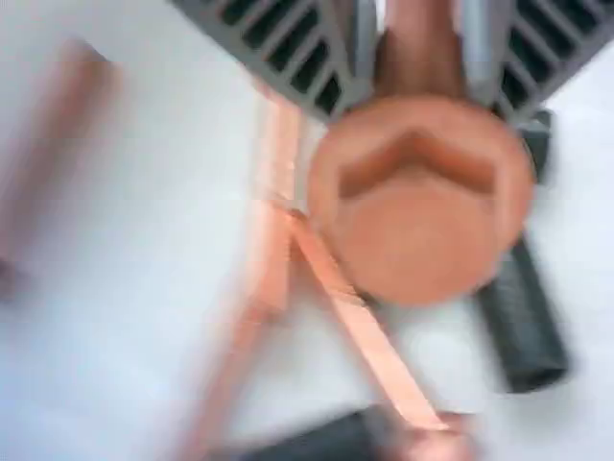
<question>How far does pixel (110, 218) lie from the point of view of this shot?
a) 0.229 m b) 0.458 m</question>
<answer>a) 0.229 m</answer>
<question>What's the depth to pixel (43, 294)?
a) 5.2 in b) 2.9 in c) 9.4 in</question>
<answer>c) 9.4 in</answer>
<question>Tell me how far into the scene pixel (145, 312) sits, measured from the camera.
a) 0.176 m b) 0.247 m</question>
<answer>b) 0.247 m</answer>
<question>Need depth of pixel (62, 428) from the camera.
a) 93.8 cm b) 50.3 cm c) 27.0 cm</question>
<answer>c) 27.0 cm</answer>
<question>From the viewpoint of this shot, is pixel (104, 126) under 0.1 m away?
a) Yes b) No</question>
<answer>b) No</answer>
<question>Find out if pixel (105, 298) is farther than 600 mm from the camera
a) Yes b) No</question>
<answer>b) No</answer>
